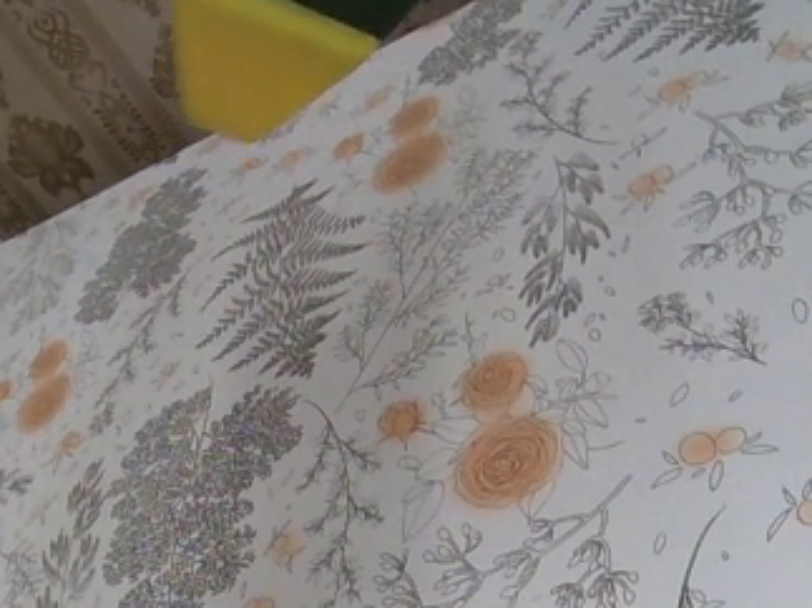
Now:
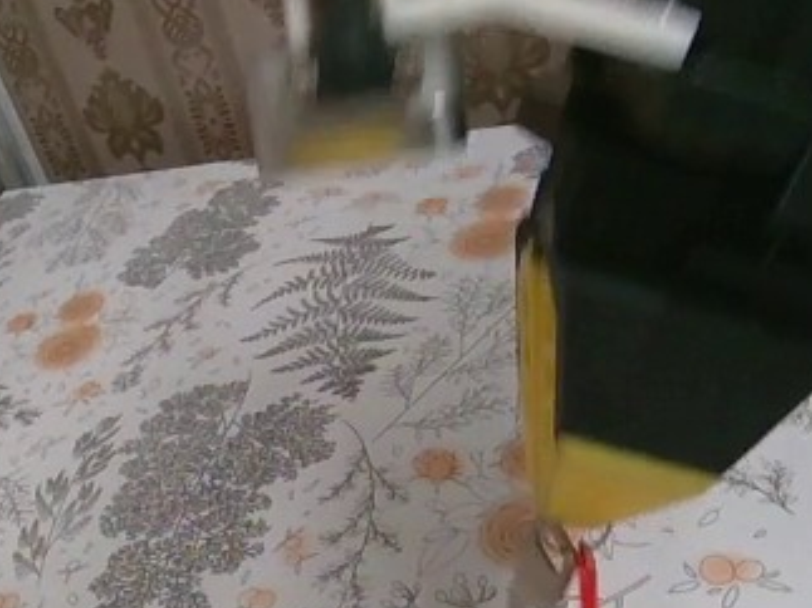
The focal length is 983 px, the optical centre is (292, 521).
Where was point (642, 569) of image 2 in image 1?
[621, 470]
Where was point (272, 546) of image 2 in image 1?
[262, 550]
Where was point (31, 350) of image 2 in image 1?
[13, 418]
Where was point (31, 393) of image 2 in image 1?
[20, 461]
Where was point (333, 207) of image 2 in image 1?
[256, 180]
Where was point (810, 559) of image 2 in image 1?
[792, 408]
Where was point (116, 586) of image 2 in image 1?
out of view
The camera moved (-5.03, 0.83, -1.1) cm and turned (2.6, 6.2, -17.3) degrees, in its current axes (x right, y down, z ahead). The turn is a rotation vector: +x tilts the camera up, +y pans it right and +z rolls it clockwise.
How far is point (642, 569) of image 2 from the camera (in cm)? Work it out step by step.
In image 1: (621, 470)
Lens distortion: small
With the camera's turn undone = (621, 470) rotated by (-2.6, -6.2, 17.3) degrees = (502, 596)
Disparity in x = 502 - 642 = -140 px
Pixels from centre = 502 - 292 = 210 px
Depth = (focal length * move right - pixels from centre * move ahead) / disparity = (983 * (-5.03) - 210 * (-1.1)) / (-140) = (-4944.49 - (-231)) / (-140) = -4713.49 / (-140) = 33.7 cm
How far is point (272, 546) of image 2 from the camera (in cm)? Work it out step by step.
In image 1: (262, 550)
Lens distortion: small
With the camera's turn undone = (262, 550) rotated by (-2.6, -6.2, 17.3) degrees = (142, 568)
Disparity in x = 142 - 272 = -130 px
Pixels from centre = 142 - 292 = -150 px
Depth = (focal length * move right - pixels from centre * move ahead) / disparity = (983 * (-5.03) - (-150) * (-1.1)) / (-130) = (-4944.49 - 165) / (-130) = -5109.49 / (-130) = 39.3 cm
